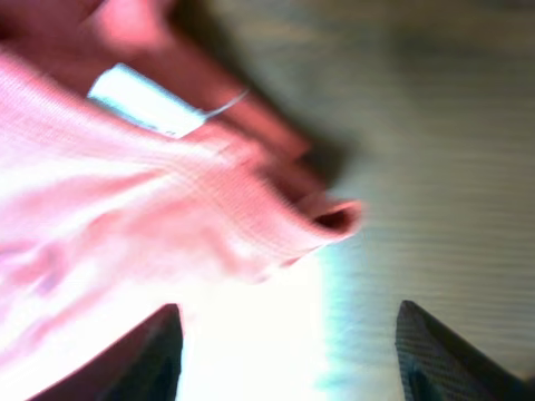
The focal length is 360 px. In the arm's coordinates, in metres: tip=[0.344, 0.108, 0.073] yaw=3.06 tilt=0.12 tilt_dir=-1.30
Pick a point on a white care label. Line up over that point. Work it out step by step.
White care label: pixel (125, 93)
Spot straight below the gripper: (293, 230)
Offset right in the image ≈ -0.069 m
Offset up in the image ≈ 0.058 m
Image right, in the arm's axes = (cos(yaw), sin(yaw)) = (cos(3.06), sin(3.06)) = (-0.997, 0.082)
Image up, in the arm's axes = (-sin(yaw), cos(yaw)) = (-0.082, -0.997)
Move = offset right × image right + offset up × image up = -0.069 × (-0.997, 0.082) + 0.058 × (-0.082, -0.997) = (0.064, -0.063) m
Goal = tip + move = (0.344, 0.108) + (0.064, -0.063) = (0.408, 0.045) m
Length of the move = √(0.064² + (-0.063)²) = 0.090 m
Lined up to begin with (within 0.02 m)? 0.090 ≥ 0.02, so no
